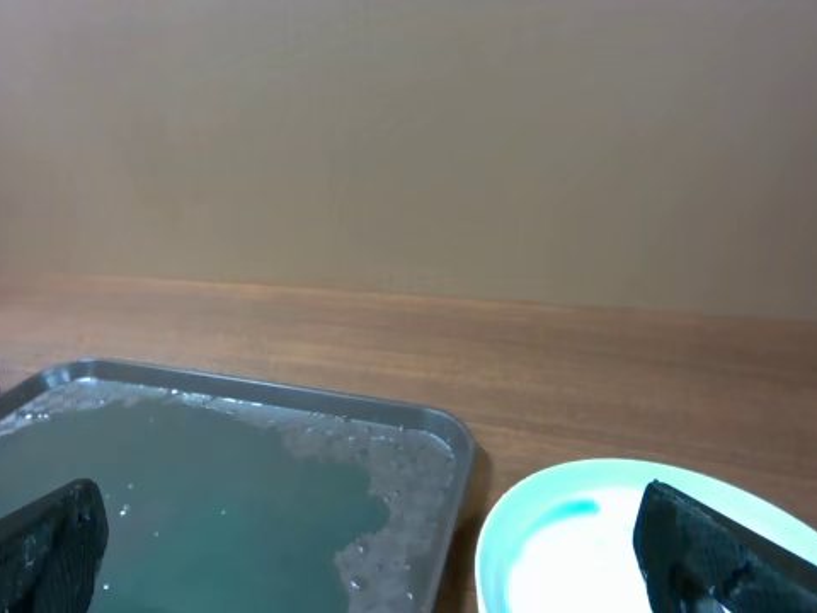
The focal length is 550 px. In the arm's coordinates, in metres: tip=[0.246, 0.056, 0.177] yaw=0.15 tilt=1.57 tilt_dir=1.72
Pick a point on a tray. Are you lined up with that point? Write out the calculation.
Tray: at (314, 475)
Spot straight below the gripper: below the picture
Gap right in the picture ≈ -0.052 m
Gap up in the picture ≈ 0.223 m
Picture right, in the arm's axes = (cos(yaw), sin(yaw)) = (cos(0.15), sin(0.15)) = (0.989, 0.149)
Picture up, in the arm's axes = (-sin(yaw), cos(yaw)) = (-0.149, 0.989)
Move = gap right × picture right + gap up × picture up = -0.052 × (0.989, 0.149) + 0.223 × (-0.149, 0.989) = (-0.085, 0.213) m
Target = tip + move = (0.246, 0.056) + (-0.085, 0.213) = (0.161, 0.269) m
Length of the move = √((-0.085)² + 0.213²) = 0.229 m
Lined up (within 0.02 m)? 0.229 ≥ 0.02, so no
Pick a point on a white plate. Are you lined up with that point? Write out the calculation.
White plate: at (555, 562)
Spot straight below the gripper: below the picture
Gap right in the picture ≈ 0.087 m
Gap up in the picture ≈ 0.142 m
Picture right, in the arm's axes = (cos(yaw), sin(yaw)) = (cos(0.15), sin(0.15)) = (0.989, 0.149)
Picture up, in the arm's axes = (-sin(yaw), cos(yaw)) = (-0.149, 0.989)
Move = gap right × picture right + gap up × picture up = 0.087 × (0.989, 0.149) + 0.142 × (-0.149, 0.989) = (0.065, 0.153) m
Target = tip + move = (0.246, 0.056) + (0.065, 0.153) = (0.311, 0.209) m
Length of the move = √(0.065² + 0.153²) = 0.166 m
Lined up (within 0.02 m)? 0.166 ≥ 0.02, so no
